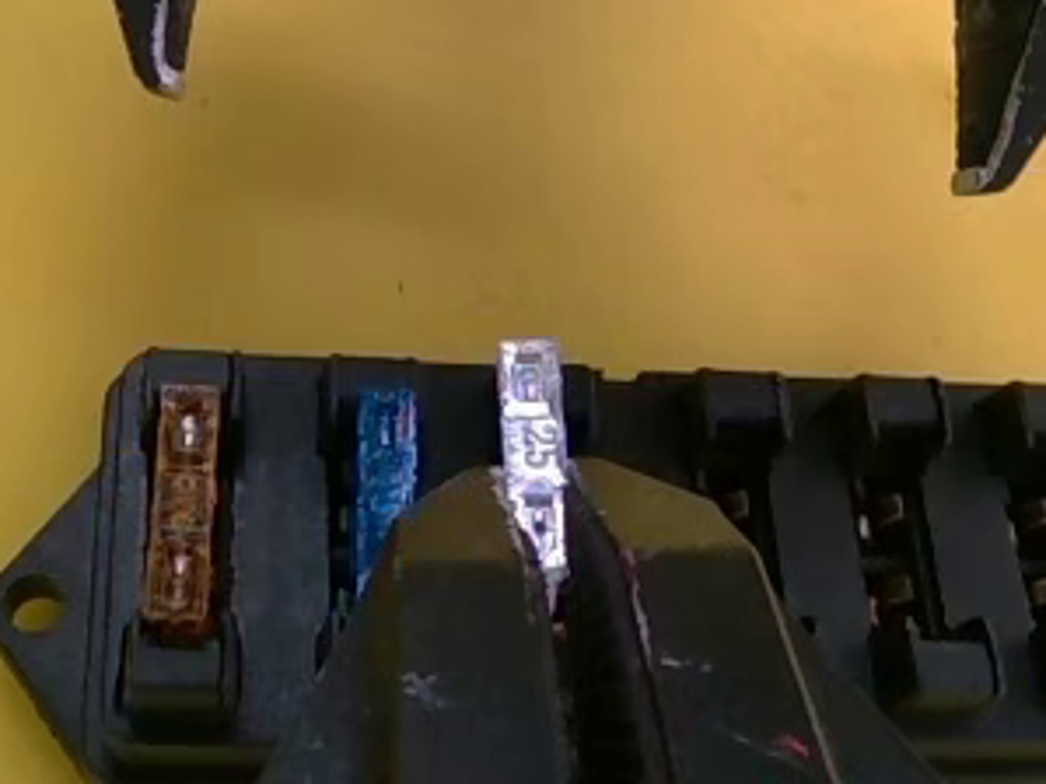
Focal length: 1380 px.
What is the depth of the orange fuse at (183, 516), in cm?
12.2
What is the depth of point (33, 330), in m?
0.143
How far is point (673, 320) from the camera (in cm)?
15.7
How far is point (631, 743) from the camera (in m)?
0.068
